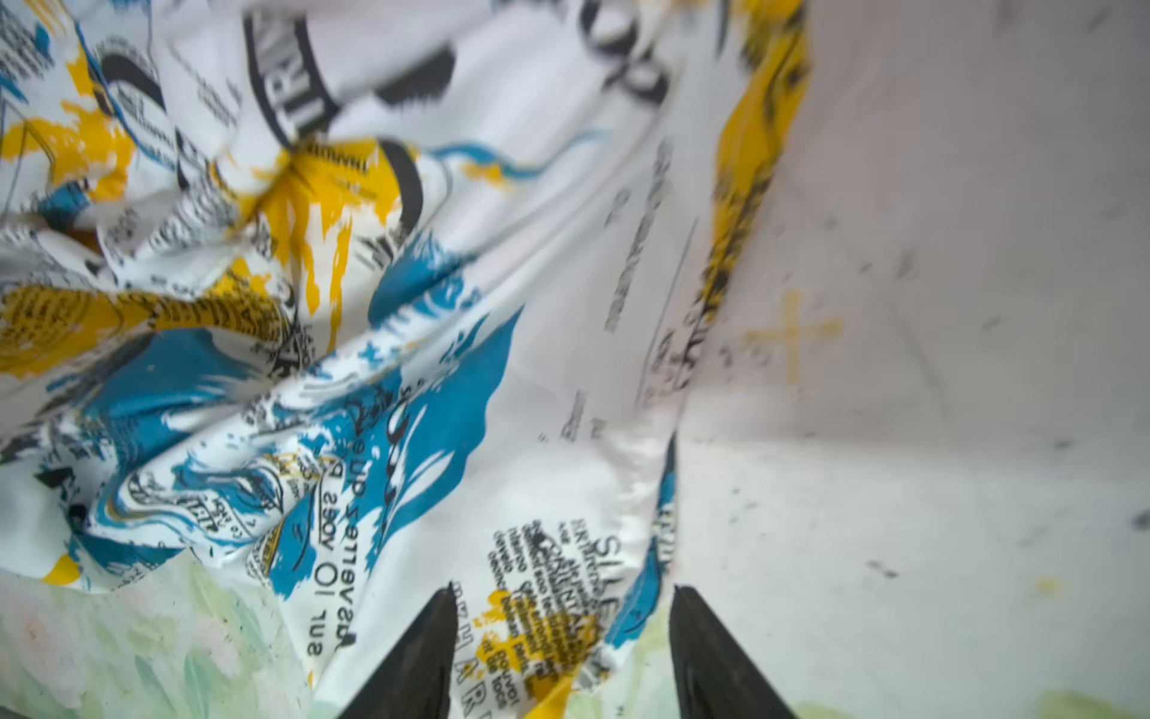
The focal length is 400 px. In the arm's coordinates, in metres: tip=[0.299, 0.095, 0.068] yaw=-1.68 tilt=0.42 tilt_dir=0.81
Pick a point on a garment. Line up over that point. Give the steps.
Garment: pixel (373, 235)
Where the gripper would land: (613, 491)
Gap right in the image ≈ -0.090 m
Gap up in the image ≈ 0.086 m
Image right, in the arm's axes = (cos(yaw), sin(yaw)) = (cos(-1.68), sin(-1.68)) = (-0.109, -0.994)
Image up, in the arm's axes = (-sin(yaw), cos(yaw)) = (0.994, -0.109)
Move = gap right · image right + gap up · image up = -0.090 · (-0.109, -0.994) + 0.086 · (0.994, -0.109) = (0.095, 0.080) m
Goal = tip + move = (0.299, 0.095) + (0.095, 0.080) = (0.394, 0.175) m
Length of the move = √(0.095² + 0.080²) = 0.124 m
Lined up to begin with (within 0.02 m)? 0.124 ≥ 0.02, so no
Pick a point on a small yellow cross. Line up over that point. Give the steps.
Small yellow cross: pixel (824, 331)
Where the gripper would land: (613, 491)
Gap right in the image ≈ 0.061 m
Gap up in the image ≈ 0.057 m
Image right, in the arm's axes = (cos(yaw), sin(yaw)) = (cos(-1.68), sin(-1.68)) = (-0.109, -0.994)
Image up, in the arm's axes = (-sin(yaw), cos(yaw)) = (0.994, -0.109)
Move = gap right · image right + gap up · image up = 0.061 · (-0.109, -0.994) + 0.057 · (0.994, -0.109) = (0.050, -0.067) m
Goal = tip + move = (0.299, 0.095) + (0.050, -0.067) = (0.349, 0.028) m
Length of the move = √(0.050² + (-0.067)²) = 0.084 m
Lined up to begin with (within 0.02 m)? 0.084 ≥ 0.02, so no
